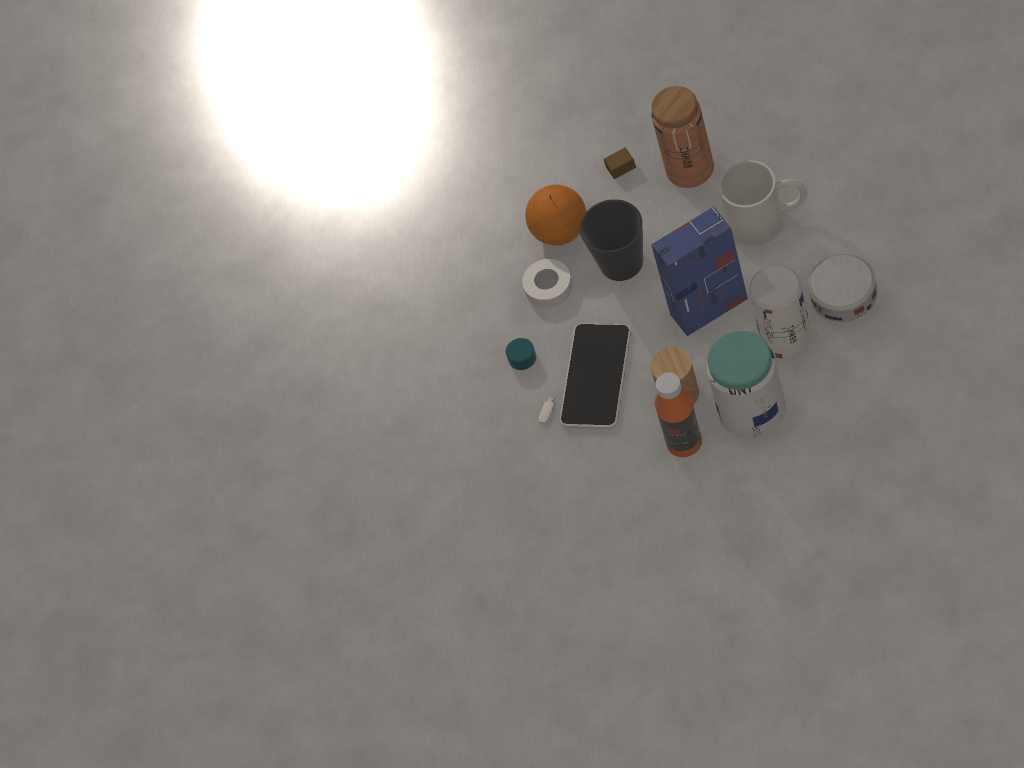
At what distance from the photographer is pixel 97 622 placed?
4574 mm

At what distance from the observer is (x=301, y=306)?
15.653 ft

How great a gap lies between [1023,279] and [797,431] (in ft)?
1.15

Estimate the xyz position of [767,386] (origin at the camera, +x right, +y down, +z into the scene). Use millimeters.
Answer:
(312, 3, 4453)

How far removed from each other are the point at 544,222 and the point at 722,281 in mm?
259

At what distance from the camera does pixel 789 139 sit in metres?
4.77

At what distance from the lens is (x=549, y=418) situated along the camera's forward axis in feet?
15.12

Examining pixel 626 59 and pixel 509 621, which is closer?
pixel 509 621

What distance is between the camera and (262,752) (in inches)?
174.54

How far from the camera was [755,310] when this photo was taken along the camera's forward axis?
14.830 ft

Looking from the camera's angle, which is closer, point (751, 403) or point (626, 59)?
point (751, 403)

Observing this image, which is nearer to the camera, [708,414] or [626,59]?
[708,414]

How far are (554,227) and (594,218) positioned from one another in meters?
0.06

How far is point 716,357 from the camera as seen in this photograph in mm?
4457

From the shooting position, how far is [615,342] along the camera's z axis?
4642mm

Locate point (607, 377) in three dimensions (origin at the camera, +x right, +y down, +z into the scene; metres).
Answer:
(0.121, -0.008, 4.616)

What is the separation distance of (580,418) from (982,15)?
2.579 ft
